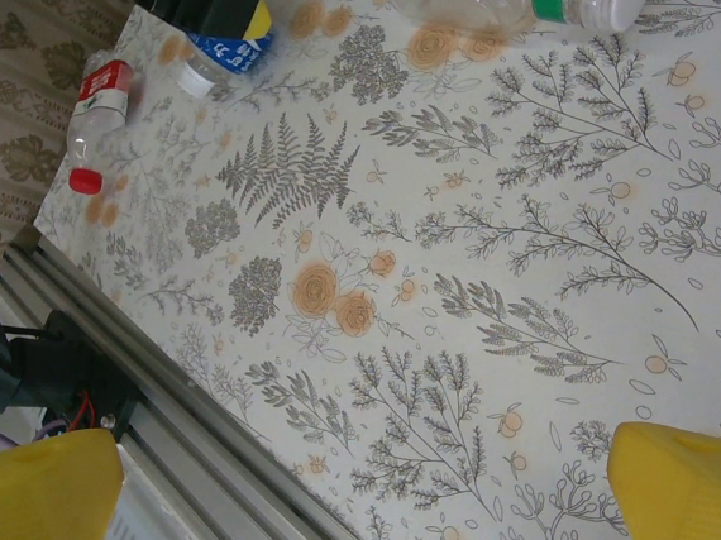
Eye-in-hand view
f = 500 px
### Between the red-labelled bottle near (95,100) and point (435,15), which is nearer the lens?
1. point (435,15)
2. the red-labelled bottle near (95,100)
1

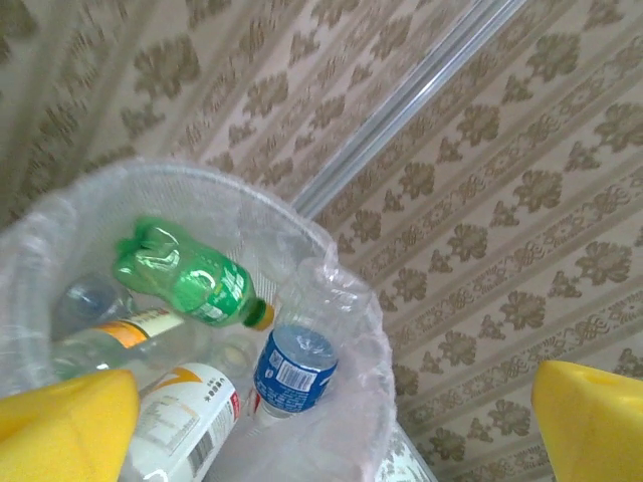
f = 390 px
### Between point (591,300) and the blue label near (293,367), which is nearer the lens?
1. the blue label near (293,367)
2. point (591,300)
1

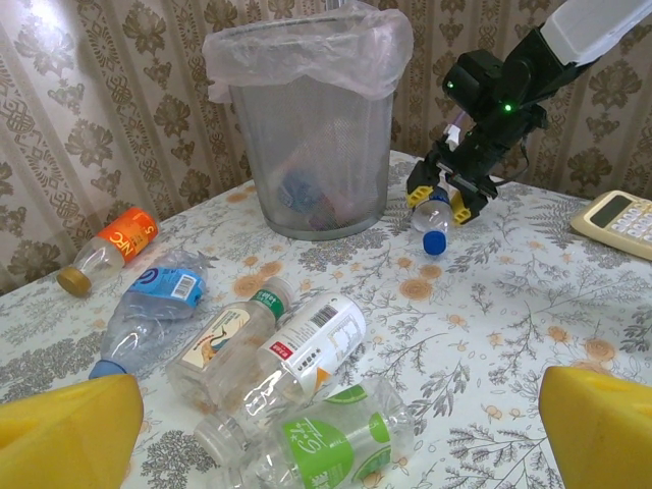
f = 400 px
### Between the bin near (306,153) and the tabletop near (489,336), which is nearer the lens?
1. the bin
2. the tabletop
2

